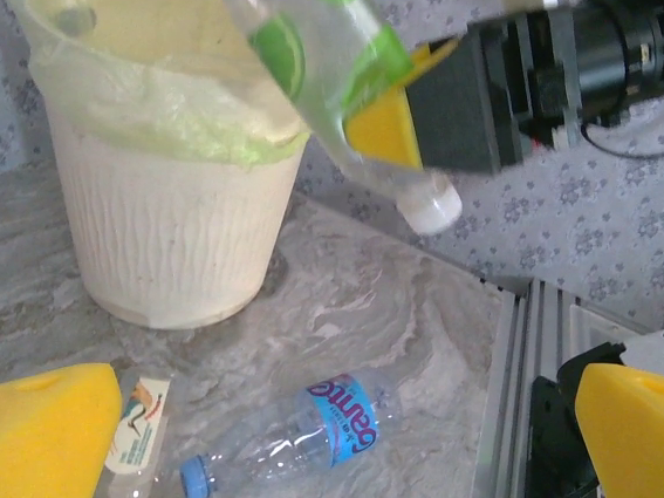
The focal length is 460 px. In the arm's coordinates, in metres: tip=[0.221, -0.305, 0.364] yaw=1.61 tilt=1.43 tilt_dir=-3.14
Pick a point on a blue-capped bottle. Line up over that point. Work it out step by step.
Blue-capped bottle: pixel (320, 428)
Going straight down, the gripper lands: below the image
Offset right in the image ≈ 0.046 m
Offset up in the image ≈ 0.165 m
Image right, in the arm's axes = (cos(yaw), sin(yaw)) = (cos(1.61), sin(1.61)) = (-0.039, 0.999)
Image up, in the arm's axes = (-sin(yaw), cos(yaw)) = (-0.999, -0.039)
Move = offset right · image right + offset up · image up = 0.046 · (-0.039, 0.999) + 0.165 · (-0.999, -0.039) = (-0.167, 0.040) m
New position = tip + move = (0.221, -0.305) + (-0.167, 0.040) = (0.054, -0.265) m
Length of the move = √((-0.167)² + 0.040²) = 0.172 m
Lined up to begin with (within 0.02 m)? 0.172 ≥ 0.02, so no
